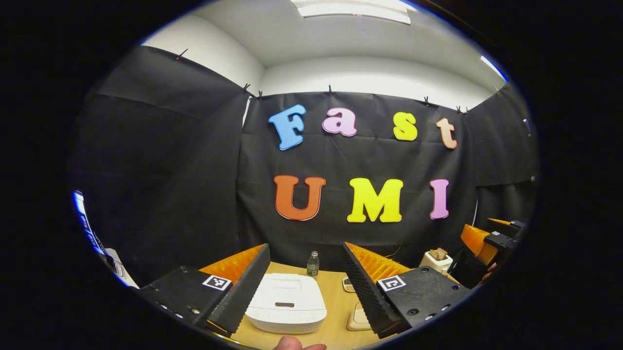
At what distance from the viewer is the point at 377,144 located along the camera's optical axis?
0.84m

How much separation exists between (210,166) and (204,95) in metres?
0.48

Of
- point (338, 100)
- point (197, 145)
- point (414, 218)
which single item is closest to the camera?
point (197, 145)

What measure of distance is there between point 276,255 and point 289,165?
63.0 cm

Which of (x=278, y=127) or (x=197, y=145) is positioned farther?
(x=278, y=127)

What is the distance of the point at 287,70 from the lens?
126.3cm

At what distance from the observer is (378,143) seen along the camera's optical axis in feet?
2.76

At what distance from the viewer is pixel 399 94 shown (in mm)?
912

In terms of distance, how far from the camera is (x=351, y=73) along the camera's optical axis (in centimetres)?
110.3

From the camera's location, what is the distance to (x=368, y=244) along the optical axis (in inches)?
29.70

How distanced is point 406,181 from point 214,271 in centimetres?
93.1

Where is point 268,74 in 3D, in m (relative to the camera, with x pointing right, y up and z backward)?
(-0.471, 1.278, -1.306)

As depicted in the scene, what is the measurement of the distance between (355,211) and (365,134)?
521 millimetres

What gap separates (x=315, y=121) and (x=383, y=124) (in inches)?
17.37

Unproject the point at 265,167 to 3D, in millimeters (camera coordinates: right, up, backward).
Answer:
(-290, 61, -939)

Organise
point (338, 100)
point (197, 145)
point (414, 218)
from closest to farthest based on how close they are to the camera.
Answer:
point (197, 145) → point (414, 218) → point (338, 100)

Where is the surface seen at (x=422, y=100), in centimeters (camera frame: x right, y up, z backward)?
(87.4, 67.9, -83.9)

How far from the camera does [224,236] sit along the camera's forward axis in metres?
0.75

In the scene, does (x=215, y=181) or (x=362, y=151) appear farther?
(x=362, y=151)

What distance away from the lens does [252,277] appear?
0.08 meters

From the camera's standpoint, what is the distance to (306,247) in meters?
0.79

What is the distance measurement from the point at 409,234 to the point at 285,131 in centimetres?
105.1
